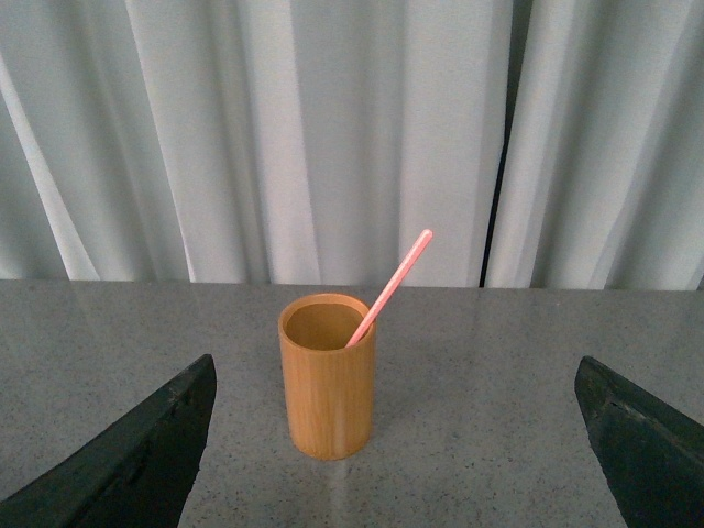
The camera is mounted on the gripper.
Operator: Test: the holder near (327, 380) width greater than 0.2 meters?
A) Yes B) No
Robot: B) No
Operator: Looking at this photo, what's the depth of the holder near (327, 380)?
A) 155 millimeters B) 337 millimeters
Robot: B) 337 millimeters
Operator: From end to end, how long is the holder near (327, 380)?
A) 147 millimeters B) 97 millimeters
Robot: A) 147 millimeters
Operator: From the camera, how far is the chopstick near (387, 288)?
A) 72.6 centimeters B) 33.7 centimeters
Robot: B) 33.7 centimeters
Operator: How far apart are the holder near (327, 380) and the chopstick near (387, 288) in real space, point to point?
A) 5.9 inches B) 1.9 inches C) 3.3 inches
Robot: C) 3.3 inches
